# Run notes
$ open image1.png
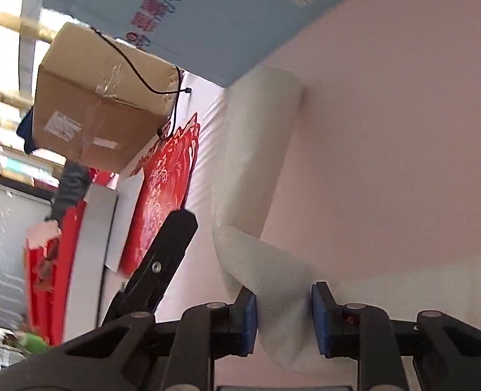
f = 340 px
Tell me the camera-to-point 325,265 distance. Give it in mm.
Looks like 221 mm.
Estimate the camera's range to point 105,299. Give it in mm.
736 mm, roughly.
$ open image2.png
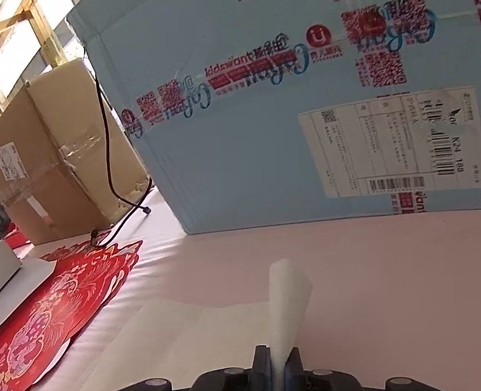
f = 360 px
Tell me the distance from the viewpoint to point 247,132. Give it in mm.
I'd estimate 292 mm.
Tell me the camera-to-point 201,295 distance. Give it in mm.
The depth is 289 mm.
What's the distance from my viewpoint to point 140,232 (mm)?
The depth is 488 mm.
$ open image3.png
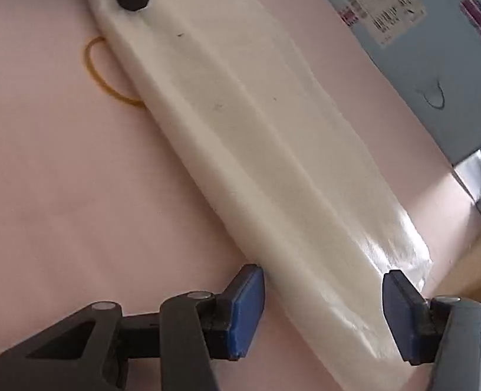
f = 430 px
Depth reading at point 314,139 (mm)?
Point 314,139 sits about 277 mm away.
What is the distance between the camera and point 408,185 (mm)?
Looks like 360 mm.
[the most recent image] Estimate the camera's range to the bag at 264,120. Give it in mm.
The depth is 234 mm.
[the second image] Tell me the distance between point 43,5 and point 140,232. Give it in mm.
3389 mm
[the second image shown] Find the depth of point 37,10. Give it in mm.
2673 mm, roughly.
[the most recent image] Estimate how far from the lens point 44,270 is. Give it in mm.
123 mm.
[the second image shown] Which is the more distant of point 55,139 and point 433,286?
point 55,139
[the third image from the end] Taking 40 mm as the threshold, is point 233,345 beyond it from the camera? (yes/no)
yes
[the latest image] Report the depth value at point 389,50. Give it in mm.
Roughly 501 mm from the viewpoint.
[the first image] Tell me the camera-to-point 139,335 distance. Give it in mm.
It's 80 mm away.
